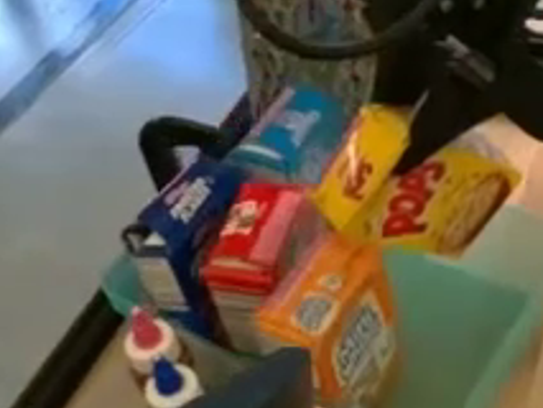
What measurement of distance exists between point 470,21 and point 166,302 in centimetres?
24.3

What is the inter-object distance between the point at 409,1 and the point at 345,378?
0.689ft

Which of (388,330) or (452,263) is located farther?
(452,263)

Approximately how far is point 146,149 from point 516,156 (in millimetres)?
311

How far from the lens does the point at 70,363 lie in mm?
570

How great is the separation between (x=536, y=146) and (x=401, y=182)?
25.2 cm

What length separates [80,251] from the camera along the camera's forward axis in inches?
76.25

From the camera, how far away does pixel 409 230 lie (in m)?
0.496

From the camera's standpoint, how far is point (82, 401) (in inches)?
22.14

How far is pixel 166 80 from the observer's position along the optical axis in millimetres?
2387

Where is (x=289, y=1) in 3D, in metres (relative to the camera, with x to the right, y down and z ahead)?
(0.015, -0.140, 0.585)

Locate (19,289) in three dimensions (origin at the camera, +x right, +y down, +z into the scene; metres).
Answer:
(-0.522, 0.185, 1.879)

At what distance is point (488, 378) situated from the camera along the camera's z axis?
45.9 centimetres

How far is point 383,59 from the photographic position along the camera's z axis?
444 millimetres

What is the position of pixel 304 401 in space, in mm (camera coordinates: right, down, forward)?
(4, 24, 101)

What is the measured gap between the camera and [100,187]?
82.07 inches

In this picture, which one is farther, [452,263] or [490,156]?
[452,263]

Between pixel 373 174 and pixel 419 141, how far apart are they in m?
0.031

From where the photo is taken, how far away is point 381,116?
1.495 ft

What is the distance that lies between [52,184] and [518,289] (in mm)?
1703
